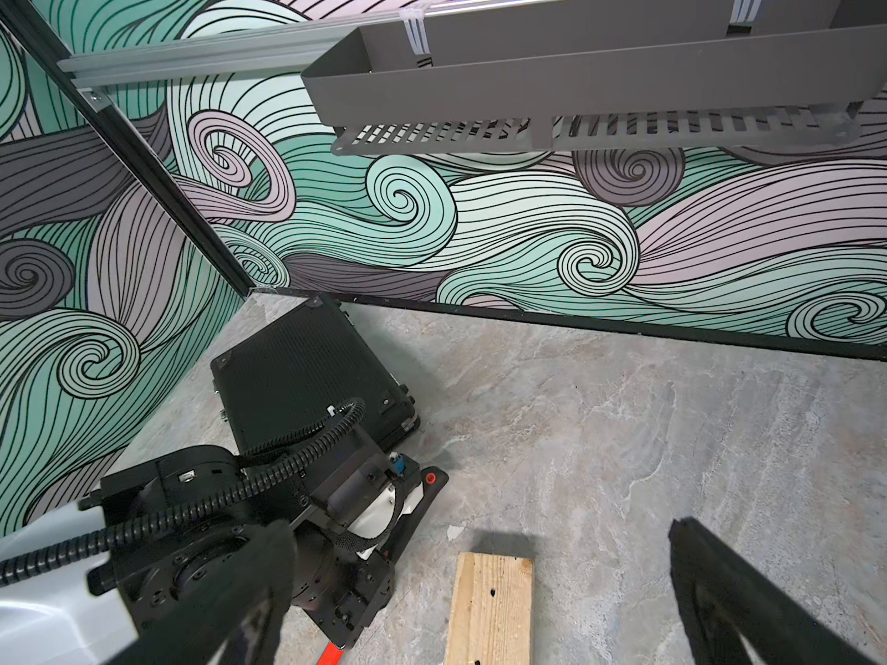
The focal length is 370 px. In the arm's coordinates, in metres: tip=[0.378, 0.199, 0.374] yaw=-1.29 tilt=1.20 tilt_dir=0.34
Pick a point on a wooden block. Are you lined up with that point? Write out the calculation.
Wooden block: pixel (489, 629)
Going straight down, the gripper lands at: (530, 654)
Offset right in the picture ≈ -0.035 m
Offset up in the picture ≈ 0.014 m
Picture right, in the arm's axes = (cos(yaw), sin(yaw)) = (cos(-1.29), sin(-1.29)) = (0.277, -0.961)
Picture up, in the arm's axes = (-sin(yaw), cos(yaw)) = (0.961, 0.277)
Move = offset right * picture right + offset up * picture up = -0.035 * (0.277, -0.961) + 0.014 * (0.961, 0.277) = (0.004, 0.038) m
New position = tip + move = (0.378, 0.199) + (0.004, 0.038) = (0.382, 0.237) m
Distance to move = sqrt(0.004^2 + 0.038^2) = 0.038 m
Lined up (within 0.02 m)? 0.038 >= 0.02, so no
